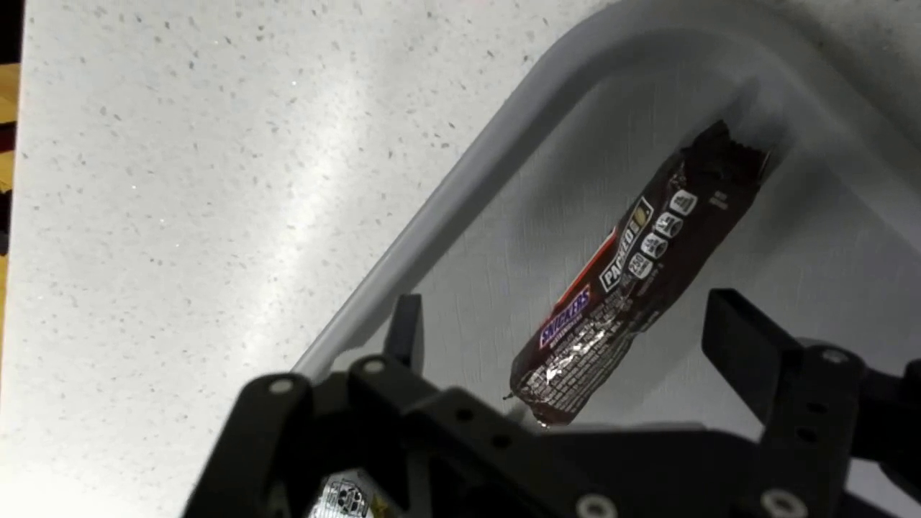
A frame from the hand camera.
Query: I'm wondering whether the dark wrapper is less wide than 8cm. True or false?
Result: True.
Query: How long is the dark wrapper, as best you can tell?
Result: The actual length of the dark wrapper is close to 12.9cm.
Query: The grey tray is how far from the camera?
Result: The camera sees the grey tray at a depth of 18.1cm.
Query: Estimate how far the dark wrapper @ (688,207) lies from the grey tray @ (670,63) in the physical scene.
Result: The real-world distance between the grey tray @ (670,63) and the dark wrapper @ (688,207) is approximately 5.1cm.
